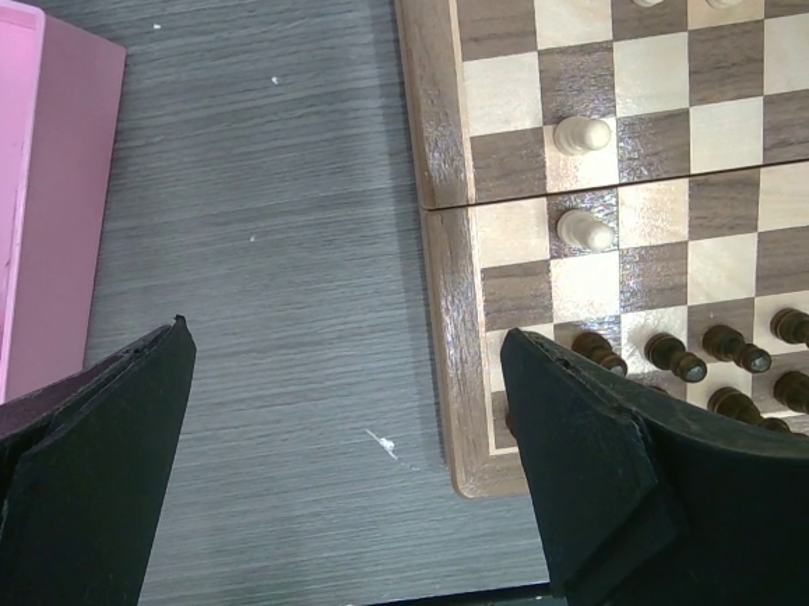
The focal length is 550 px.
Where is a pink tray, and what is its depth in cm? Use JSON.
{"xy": [16, 88], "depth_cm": 24.0}
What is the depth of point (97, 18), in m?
0.237
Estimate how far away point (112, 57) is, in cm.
22.4
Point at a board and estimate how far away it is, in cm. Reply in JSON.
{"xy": [524, 37], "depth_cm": 21.8}
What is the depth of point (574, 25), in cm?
21.7
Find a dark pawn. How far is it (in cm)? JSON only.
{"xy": [664, 351], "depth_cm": 24.0}
